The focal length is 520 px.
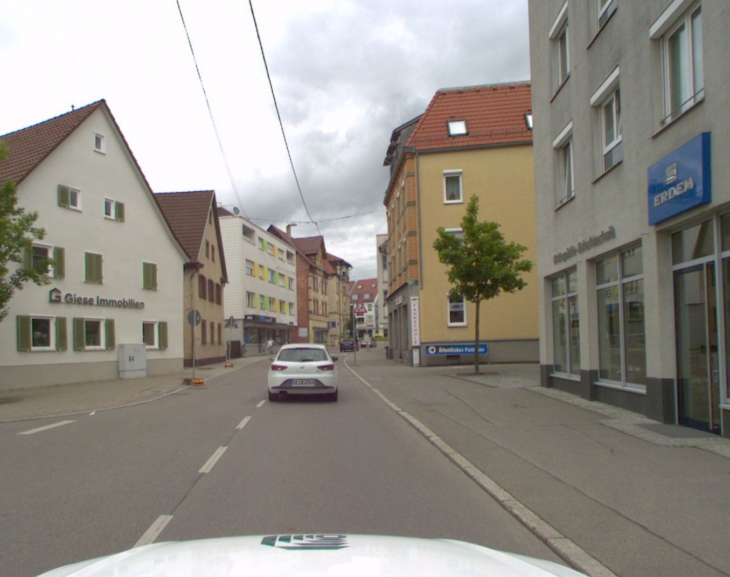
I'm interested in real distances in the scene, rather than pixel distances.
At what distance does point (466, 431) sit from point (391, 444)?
1295 mm

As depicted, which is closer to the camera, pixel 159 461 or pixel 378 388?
pixel 159 461

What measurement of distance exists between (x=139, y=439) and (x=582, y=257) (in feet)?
31.7

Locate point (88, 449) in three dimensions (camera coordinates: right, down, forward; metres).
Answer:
(-3.98, 2.26, 6.87)

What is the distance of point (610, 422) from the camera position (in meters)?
8.80

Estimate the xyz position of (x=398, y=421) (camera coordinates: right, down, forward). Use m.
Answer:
(0.57, 2.44, 9.64)

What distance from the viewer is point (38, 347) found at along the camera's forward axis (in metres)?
16.8

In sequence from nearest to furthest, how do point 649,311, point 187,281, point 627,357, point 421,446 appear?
1. point 421,446
2. point 649,311
3. point 627,357
4. point 187,281

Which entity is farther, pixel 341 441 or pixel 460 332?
pixel 460 332

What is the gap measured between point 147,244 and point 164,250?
3.20ft

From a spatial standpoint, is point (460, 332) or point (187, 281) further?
point (187, 281)

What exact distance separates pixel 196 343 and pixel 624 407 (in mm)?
23507

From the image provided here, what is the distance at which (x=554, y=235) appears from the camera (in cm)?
1388

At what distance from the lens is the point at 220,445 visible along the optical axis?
7.21 meters

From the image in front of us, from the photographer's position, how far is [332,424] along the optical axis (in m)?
9.26

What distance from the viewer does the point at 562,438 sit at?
752 cm

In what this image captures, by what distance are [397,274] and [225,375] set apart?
1356 cm

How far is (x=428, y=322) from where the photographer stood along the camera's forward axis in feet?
89.7

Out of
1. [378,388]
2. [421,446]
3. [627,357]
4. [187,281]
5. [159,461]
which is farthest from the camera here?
[187,281]

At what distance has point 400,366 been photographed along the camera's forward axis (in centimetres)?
2741

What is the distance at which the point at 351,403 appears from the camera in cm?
1236

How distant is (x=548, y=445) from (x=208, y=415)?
6387mm

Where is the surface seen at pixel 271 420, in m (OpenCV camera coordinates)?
(-1.80, 2.48, 9.58)
